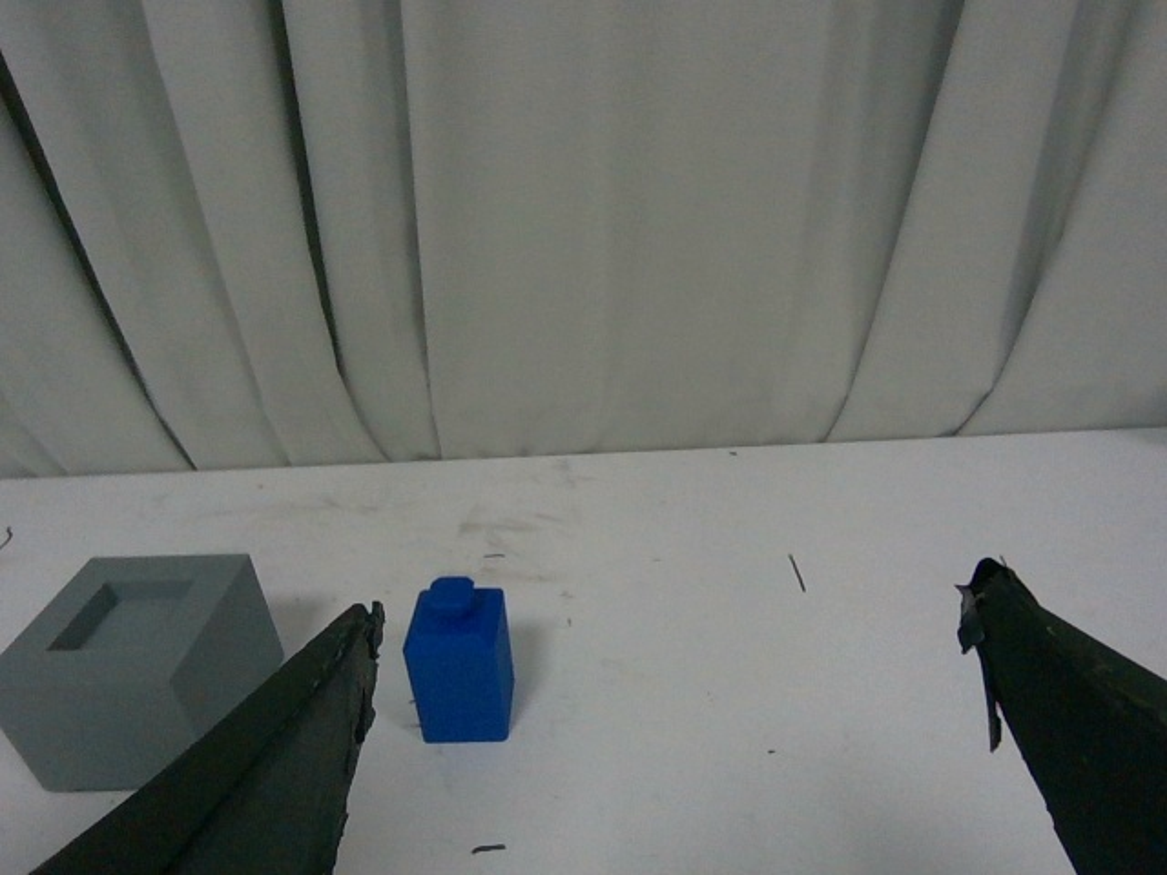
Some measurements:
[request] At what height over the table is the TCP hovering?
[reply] 10.2 inches
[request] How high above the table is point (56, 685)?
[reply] 3.1 inches
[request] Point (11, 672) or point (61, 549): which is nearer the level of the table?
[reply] Point (61, 549)
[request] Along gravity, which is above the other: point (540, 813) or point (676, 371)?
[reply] Point (676, 371)
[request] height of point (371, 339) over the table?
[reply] 4.9 inches
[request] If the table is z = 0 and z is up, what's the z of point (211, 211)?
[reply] 9.0 inches
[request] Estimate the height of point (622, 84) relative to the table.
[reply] 11.5 inches
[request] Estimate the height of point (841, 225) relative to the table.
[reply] 7.8 inches
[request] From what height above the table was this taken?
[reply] 13.0 inches
